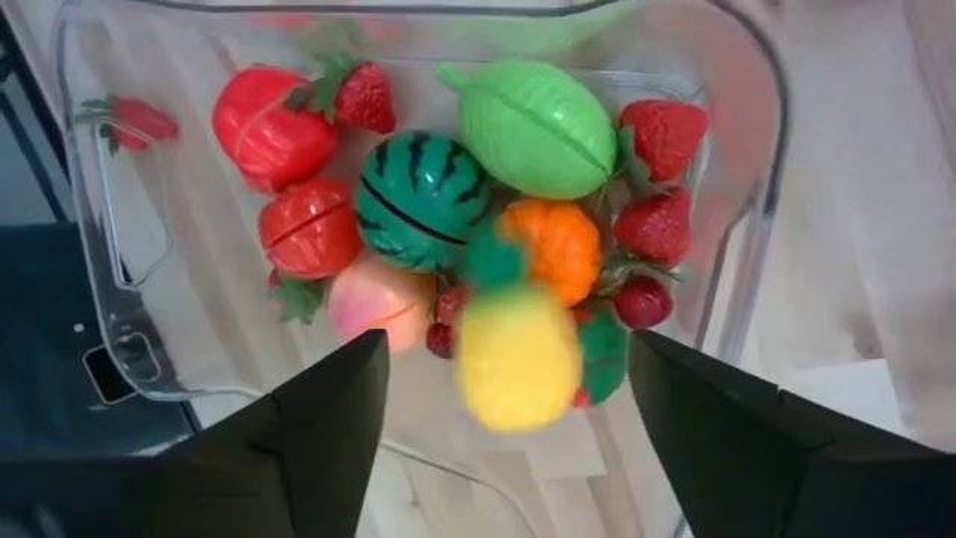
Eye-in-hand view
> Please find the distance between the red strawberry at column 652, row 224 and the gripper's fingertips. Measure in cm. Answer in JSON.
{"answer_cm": 10.6}
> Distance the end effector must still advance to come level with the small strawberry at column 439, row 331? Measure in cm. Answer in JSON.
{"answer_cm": 12.2}
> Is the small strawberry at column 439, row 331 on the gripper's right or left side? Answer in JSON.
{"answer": "left"}
